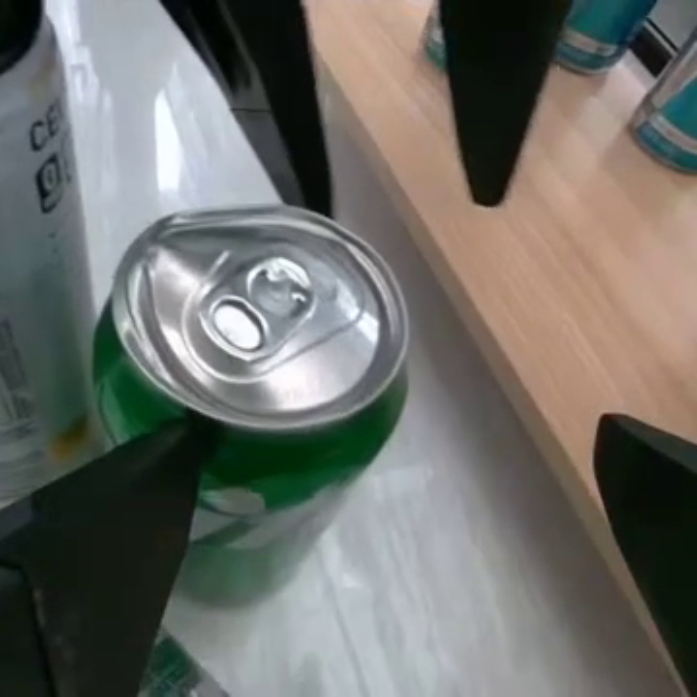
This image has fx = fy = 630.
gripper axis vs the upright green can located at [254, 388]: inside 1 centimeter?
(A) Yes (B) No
B
